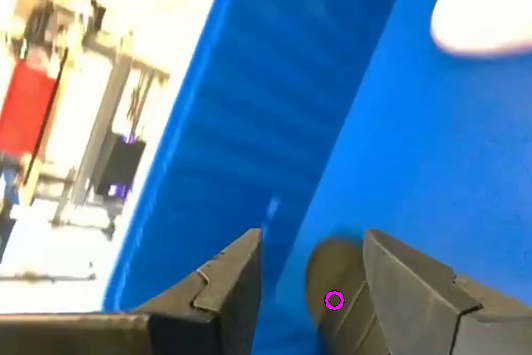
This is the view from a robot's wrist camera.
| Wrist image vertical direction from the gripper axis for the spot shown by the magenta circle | Down |
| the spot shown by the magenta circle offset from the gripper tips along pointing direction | 0.17 meters |
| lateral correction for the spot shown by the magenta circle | Right by 0.03 meters |
